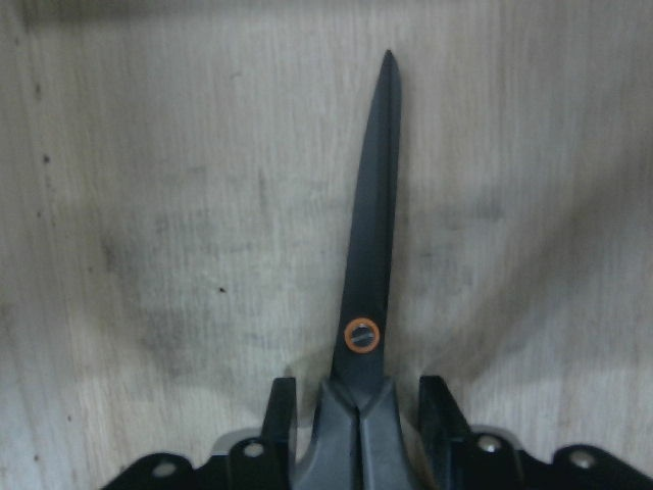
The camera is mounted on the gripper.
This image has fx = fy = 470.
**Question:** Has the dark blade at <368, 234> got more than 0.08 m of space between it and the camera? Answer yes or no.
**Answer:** yes

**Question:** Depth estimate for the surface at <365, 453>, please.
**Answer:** approx. 0.133 m

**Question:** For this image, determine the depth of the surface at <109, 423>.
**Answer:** approx. 0.151 m

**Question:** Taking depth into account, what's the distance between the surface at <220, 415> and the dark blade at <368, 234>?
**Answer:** approx. 0.076 m

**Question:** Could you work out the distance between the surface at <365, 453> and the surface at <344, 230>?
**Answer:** approx. 0.064 m

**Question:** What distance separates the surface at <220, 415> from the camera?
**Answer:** approx. 0.151 m

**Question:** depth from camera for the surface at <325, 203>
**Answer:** approx. 0.139 m

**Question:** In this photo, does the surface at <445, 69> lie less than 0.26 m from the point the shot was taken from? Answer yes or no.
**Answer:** yes

